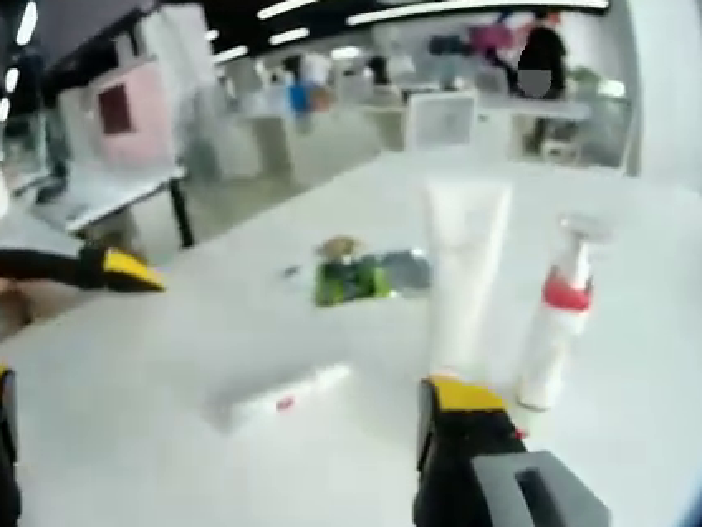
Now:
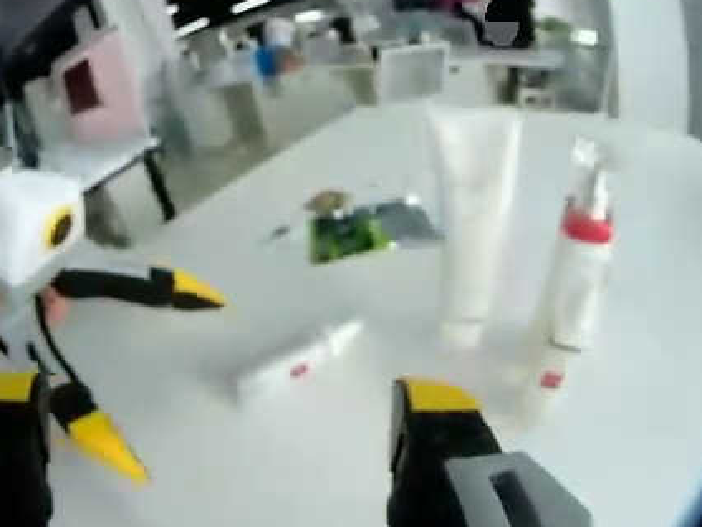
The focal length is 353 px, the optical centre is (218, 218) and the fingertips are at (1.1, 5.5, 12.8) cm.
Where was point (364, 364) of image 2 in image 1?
[350, 402]
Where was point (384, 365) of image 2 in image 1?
[370, 404]
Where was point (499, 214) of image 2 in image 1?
[484, 277]
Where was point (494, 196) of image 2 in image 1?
[480, 260]
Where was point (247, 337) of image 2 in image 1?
[245, 369]
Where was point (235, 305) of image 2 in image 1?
[239, 339]
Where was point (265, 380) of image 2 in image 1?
[253, 410]
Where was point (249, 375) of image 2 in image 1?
[238, 404]
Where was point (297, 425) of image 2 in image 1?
[278, 453]
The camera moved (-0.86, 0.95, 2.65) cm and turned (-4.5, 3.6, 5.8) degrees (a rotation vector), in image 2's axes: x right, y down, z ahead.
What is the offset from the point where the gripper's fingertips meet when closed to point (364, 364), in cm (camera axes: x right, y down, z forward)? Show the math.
Match in image 1: (350, 402)
Lens distortion: too large to triangulate
Estimated depth ≈ 25.0 cm
Right of the camera ≈ 11.8 cm
Down from the camera ≈ 11.7 cm
Offset = (right, down, depth) - fingertips = (11.8, 11.7, 25.0) - (1.1, 5.5, 12.8) = (10.7, 6.2, 12.2) cm
Is that point where the fingertips would close? no
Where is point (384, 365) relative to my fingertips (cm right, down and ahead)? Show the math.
Match in image 1: (370, 404)
Lens distortion: too large to triangulate
Estimated depth ≈ 24.0 cm
Right of the camera ≈ 13.2 cm
Down from the camera ≈ 11.7 cm
Offset = (right, down, depth) - fingertips = (13.2, 11.7, 24.0) - (1.1, 5.5, 12.8) = (12.1, 6.2, 11.2) cm
Is that point where the fingertips would close? no
